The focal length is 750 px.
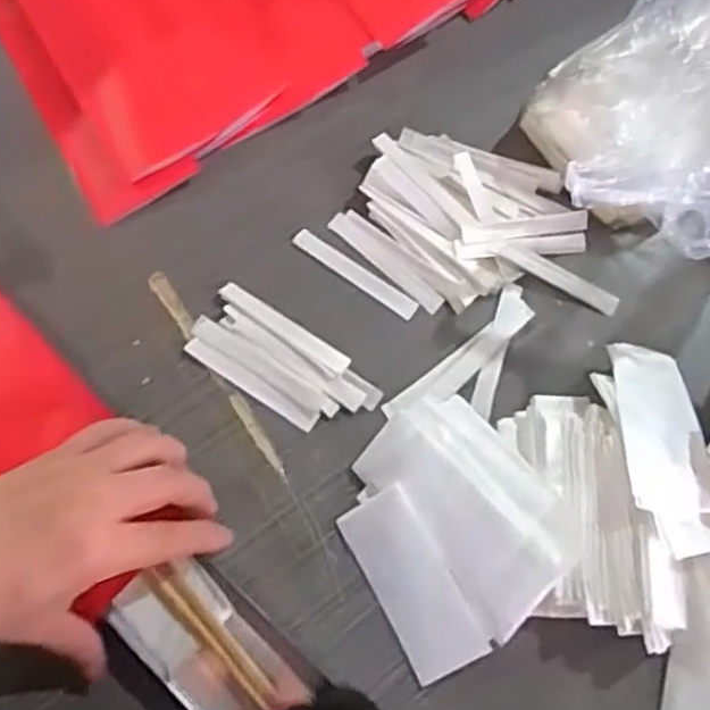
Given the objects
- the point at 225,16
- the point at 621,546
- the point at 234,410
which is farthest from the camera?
the point at 225,16

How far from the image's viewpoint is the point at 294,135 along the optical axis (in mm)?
514

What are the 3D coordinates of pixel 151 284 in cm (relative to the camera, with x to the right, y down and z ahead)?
(-13.0, -4.6, 48.3)

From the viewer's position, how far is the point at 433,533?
1.428 ft

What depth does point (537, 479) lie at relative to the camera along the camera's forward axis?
0.436 metres

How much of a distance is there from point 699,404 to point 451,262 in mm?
177

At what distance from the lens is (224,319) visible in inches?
18.86

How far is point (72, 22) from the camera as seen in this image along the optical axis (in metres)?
0.518

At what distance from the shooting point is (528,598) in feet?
1.366

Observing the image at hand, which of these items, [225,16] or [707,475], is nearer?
[707,475]

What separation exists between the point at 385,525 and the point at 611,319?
19.7cm

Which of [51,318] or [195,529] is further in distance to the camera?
[51,318]

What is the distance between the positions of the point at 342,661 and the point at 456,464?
0.120 m

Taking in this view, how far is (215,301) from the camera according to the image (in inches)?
18.96

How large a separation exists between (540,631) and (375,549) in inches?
3.93

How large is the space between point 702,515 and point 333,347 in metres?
0.229

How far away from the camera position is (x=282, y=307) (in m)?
0.481

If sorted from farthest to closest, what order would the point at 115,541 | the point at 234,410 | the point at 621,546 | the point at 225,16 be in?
the point at 225,16 > the point at 234,410 > the point at 621,546 > the point at 115,541

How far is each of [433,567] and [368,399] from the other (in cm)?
10.0

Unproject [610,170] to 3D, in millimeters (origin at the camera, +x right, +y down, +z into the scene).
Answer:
(150, -108, 427)

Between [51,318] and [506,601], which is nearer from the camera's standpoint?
[506,601]

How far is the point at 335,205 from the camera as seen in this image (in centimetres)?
50.0

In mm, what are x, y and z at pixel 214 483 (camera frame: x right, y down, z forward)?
(-81, 71, 456)
